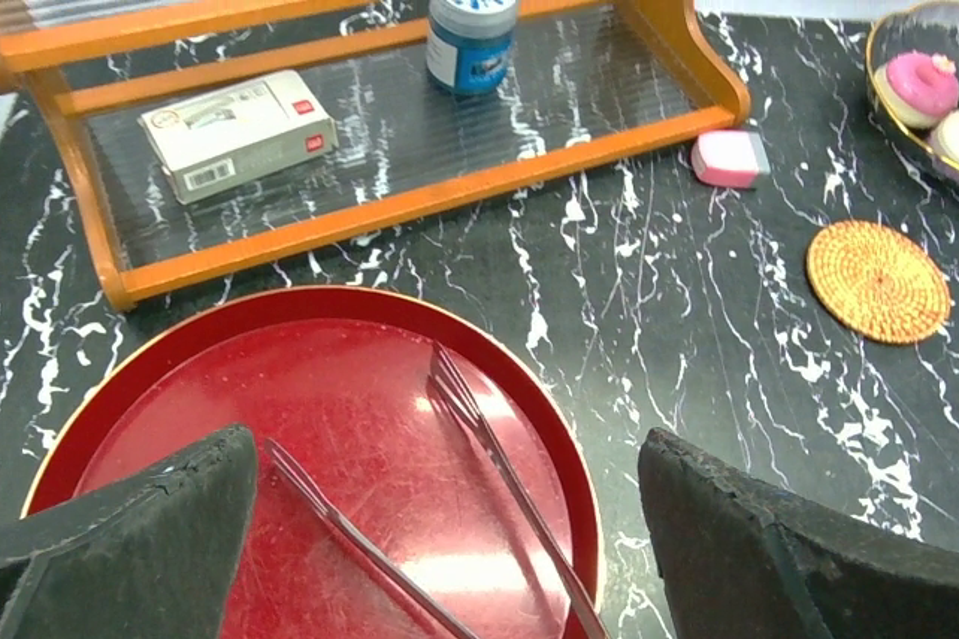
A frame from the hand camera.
(1) Given that the pink donut @ (920,84) won't move, must the red tray @ (208,350) go left or right to reach it?
Solution: Right.
(2) quick one: does the blue can @ (469,38) move right or left to get to the red tray @ (208,350)?
Solution: Left.
(3) in the frame, does the pink donut @ (920,84) sit left or right of the white box @ (236,135)?
Solution: Right.
(4) If someone slid the red tray @ (208,350) over to the white box @ (236,135), would it travel up or down in the frame?
Solution: Up.
(5) Is the white box @ (236,135) thinner than 11 centimetres in width?
Solution: Yep.
(6) Looking at the picture, is the blue can @ (469,38) down or up from the white box @ (236,135)? Just say which.
Solution: Up.
(7) Which direction in the image, down or up, should the red tray @ (208,350) be moved toward the pink donut @ (920,84)?
Solution: Up.
